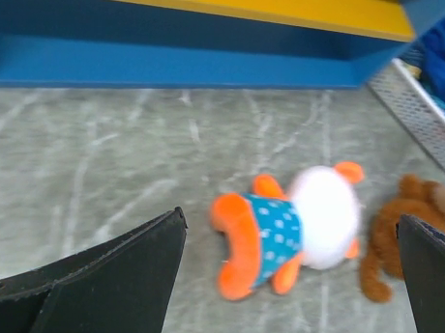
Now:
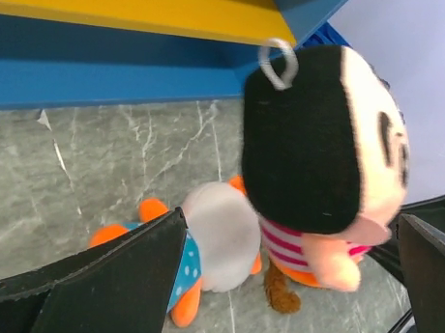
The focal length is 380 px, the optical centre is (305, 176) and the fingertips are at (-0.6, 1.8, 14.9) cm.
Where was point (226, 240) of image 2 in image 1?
[327, 221]
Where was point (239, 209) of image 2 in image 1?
[341, 194]
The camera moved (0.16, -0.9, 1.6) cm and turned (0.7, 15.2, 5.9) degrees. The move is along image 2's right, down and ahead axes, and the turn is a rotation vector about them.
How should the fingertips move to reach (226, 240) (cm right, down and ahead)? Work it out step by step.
In image 1: (327, 221)
Lens distortion: small
Corrected for the turn = (327, 221) rotated by (-0.7, -15.2, -5.9) degrees = (230, 229)
Shift in y = 229 - 240 = -11 px
Pixels from centre = 229 - 176 = 53 px
Depth = (focal length * move down - pixels from centre * move ahead) / shift = (380 * (-0.9) - 53 * 1.6) / (-11) = (-342 - 84.8) / (-11) = -426.8 / (-11) = 38.8 cm
Right of the camera = (x - centre x) * depth / focal length = (226 - 305) * 38.8 / 380 = -8.1 cm
Down from the camera = (y - centre y) * depth / focal length = (240 - 176) * 38.8 / 380 = 6.5 cm
Offset = (right, down, depth) - fingertips = (-8.1, 6.5, 38.8) - (-0.6, 1.8, 14.9) = (-7.5, 4.7, 23.9) cm
Would the fingertips close on that exact spot? no
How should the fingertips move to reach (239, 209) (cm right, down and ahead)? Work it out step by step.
In image 1: (341, 194)
Lens distortion: small
Corrected for the turn = (341, 194) rotated by (-0.7, -15.2, -5.9) degrees = (242, 200)
Shift in y = 200 - 209 = -9 px, too small to triangulate
Estimated depth: about 40.9 cm
Right of the camera = (x - centre x) * depth / focal length = (239 - 305) * 40.9 / 380 = -7.1 cm
Down from the camera = (y - centre y) * depth / focal length = (209 - 176) * 40.9 / 380 = 3.6 cm
Offset = (right, down, depth) - fingertips = (-7.1, 3.6, 40.9) - (-0.6, 1.8, 14.9) = (-6.5, 1.8, 26.0) cm
Would the fingertips close on that exact spot? no
